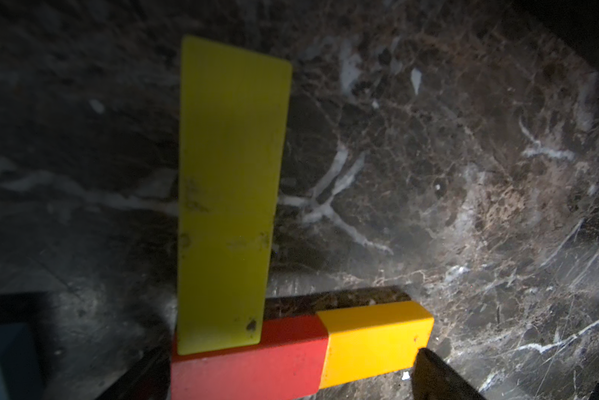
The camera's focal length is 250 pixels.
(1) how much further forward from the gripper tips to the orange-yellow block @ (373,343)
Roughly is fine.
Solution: about 0.02 m
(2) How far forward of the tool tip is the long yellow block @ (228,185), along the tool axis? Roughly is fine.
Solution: about 0.01 m
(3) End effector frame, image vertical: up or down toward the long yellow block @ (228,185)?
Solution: up
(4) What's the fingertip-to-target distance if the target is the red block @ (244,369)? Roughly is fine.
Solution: about 0.02 m
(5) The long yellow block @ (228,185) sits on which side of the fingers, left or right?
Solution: left
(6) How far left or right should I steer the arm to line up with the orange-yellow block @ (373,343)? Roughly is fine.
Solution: 0.04 m to the right
